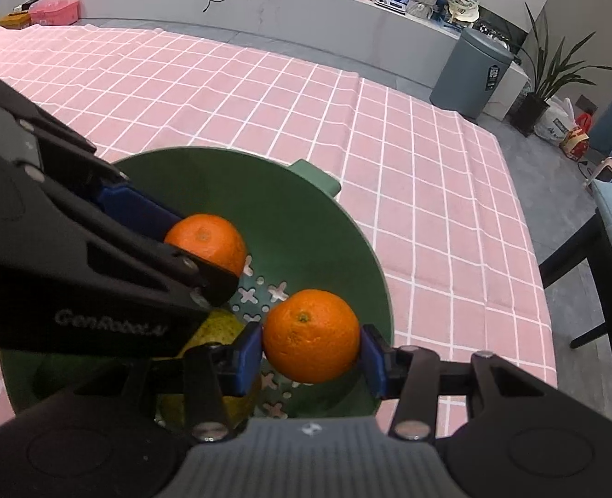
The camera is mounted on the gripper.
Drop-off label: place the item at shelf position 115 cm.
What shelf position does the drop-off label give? 115 cm
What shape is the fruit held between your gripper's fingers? Round
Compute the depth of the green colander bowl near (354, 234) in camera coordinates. About 7.1 in
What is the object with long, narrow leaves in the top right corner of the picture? It is a potted plant.
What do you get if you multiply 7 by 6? Multiplying 7 by 6 gives 42.
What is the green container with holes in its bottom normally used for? Draining or rinsing food
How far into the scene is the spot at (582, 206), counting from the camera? About 50.6 in
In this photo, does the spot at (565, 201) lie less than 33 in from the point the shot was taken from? No
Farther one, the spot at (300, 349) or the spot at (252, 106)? The spot at (252, 106)
